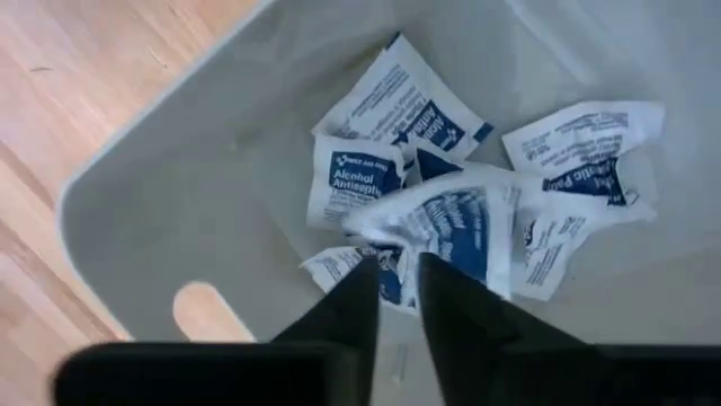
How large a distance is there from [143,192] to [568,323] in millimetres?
170

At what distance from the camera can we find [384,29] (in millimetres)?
122

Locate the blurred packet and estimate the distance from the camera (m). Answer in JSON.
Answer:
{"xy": [452, 214], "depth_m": 0.129}

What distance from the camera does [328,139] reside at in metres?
0.132

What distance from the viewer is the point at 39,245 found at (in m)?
0.210

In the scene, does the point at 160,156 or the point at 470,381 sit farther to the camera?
the point at 160,156

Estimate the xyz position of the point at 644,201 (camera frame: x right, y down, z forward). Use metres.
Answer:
(0.101, -0.002, 0.128)

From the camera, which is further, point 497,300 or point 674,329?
point 674,329

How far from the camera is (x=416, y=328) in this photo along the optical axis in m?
0.172

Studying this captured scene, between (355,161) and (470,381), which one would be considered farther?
(355,161)

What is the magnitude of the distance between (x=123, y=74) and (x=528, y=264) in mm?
188

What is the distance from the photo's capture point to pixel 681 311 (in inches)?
5.56

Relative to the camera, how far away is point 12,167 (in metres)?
0.191

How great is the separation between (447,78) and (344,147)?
44 millimetres

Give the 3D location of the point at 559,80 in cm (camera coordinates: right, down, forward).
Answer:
(6.5, -4.1, 12.0)

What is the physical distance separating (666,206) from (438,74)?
0.093 metres

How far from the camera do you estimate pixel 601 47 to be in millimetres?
114

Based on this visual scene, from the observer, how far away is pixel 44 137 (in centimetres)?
17.8
